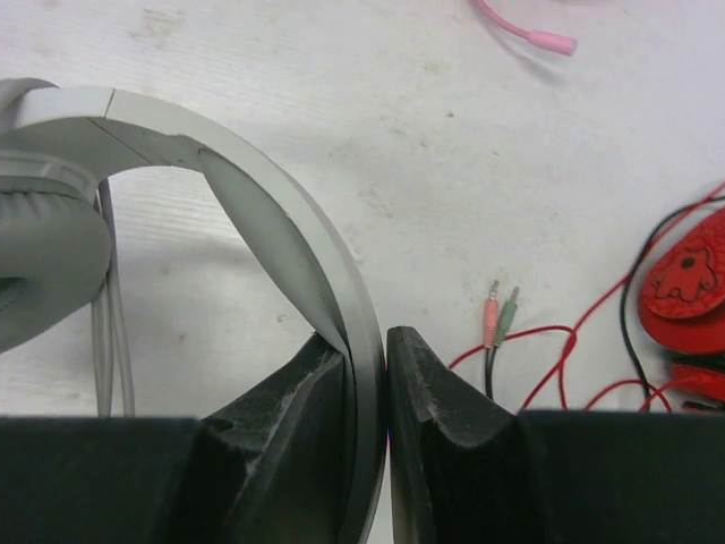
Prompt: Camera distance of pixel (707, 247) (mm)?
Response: 314 mm, roughly.

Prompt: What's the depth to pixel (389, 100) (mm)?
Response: Close to 343 mm.

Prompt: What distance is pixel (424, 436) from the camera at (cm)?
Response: Somewhere near 6.4 cm.

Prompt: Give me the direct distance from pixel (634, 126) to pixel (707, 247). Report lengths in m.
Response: approx 0.118 m

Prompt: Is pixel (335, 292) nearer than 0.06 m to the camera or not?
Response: No

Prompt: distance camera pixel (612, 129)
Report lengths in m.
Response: I'd say 0.374 m.

